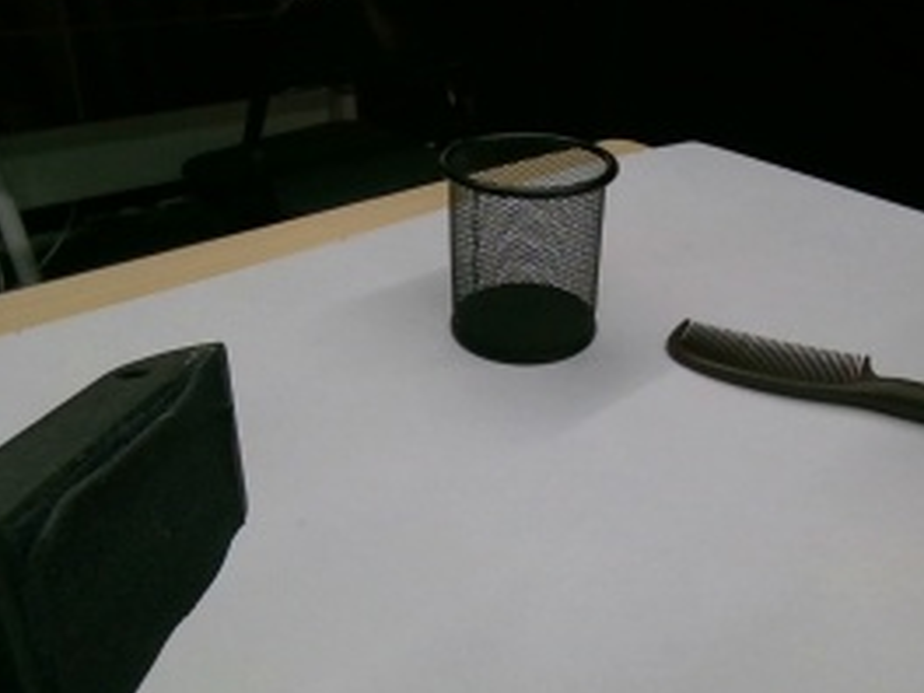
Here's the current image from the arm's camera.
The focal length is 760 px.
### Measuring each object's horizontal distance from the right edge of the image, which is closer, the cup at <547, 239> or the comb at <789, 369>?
The comb.

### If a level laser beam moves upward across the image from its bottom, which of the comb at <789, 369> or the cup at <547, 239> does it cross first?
The comb.

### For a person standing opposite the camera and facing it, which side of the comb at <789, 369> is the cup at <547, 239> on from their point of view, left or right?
Right.

